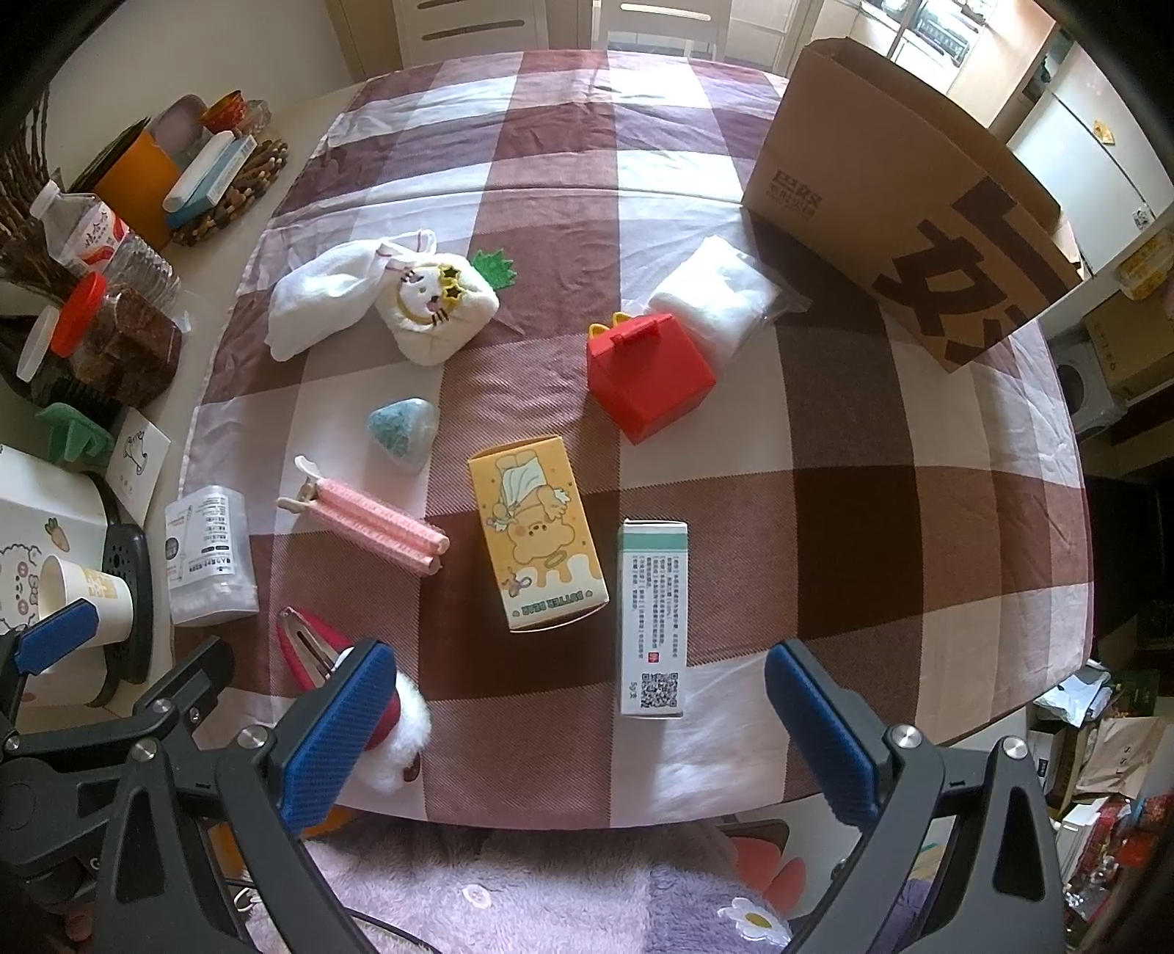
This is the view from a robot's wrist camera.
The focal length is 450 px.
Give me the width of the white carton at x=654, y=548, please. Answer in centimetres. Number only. 3.0
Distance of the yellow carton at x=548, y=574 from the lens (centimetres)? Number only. 18.5
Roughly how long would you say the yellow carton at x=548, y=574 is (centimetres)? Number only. 8.0
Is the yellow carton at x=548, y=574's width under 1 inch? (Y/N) N
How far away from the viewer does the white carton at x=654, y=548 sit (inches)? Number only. 7.8
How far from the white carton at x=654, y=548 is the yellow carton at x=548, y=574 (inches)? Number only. 1.9
